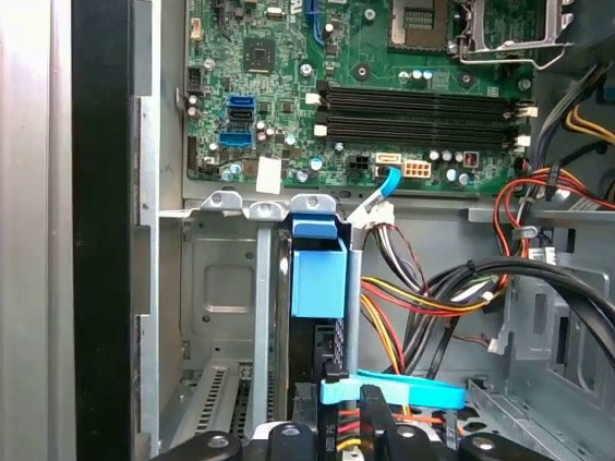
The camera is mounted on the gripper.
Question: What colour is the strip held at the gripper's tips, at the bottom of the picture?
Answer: Light blue

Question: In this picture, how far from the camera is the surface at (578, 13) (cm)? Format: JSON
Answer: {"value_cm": 28.6}

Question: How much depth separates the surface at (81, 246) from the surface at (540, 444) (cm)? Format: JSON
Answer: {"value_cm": 9.4}

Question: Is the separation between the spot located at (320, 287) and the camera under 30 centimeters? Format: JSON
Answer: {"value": true}

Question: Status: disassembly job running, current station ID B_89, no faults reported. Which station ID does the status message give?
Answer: The station ID given is B_89.

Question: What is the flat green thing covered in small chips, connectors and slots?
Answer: It is a computer motherboard.

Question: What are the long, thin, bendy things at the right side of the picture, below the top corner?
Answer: Bundled cables

